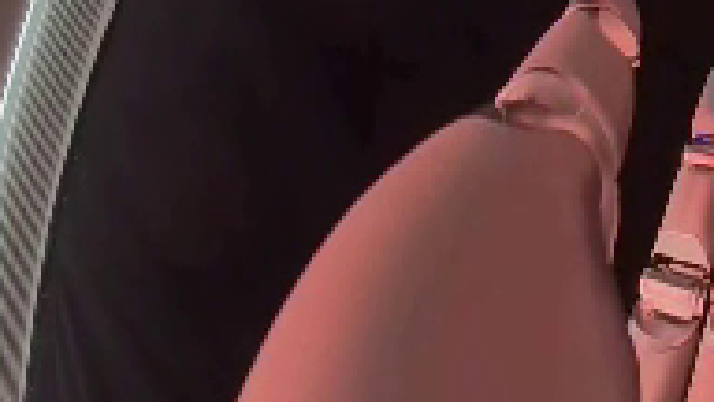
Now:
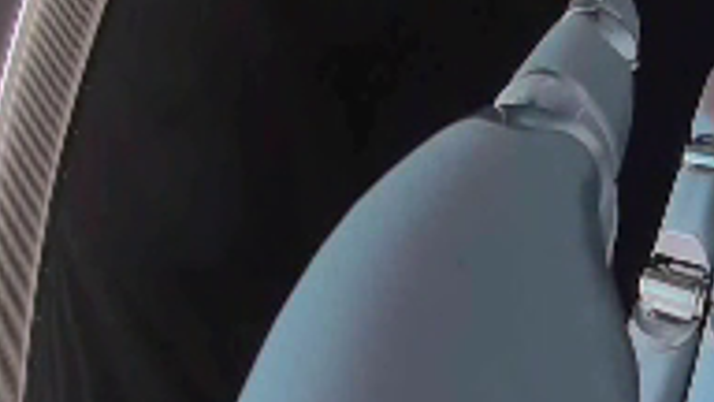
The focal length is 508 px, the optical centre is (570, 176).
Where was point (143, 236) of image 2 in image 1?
[143, 259]
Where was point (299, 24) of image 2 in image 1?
[297, 51]
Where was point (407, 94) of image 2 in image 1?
[404, 124]
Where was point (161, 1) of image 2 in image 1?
[162, 24]
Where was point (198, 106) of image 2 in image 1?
[198, 130]
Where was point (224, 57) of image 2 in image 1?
[224, 83]
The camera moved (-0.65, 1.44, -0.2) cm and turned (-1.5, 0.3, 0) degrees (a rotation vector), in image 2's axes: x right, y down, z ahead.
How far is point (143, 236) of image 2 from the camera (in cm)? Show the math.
Same point in image 1: (143, 259)
Lens distortion: too large to triangulate
Depth ≈ 78.0 cm
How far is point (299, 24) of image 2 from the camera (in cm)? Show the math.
Same point in image 1: (297, 51)
Lens distortion: too large to triangulate
Depth ≈ 71.9 cm
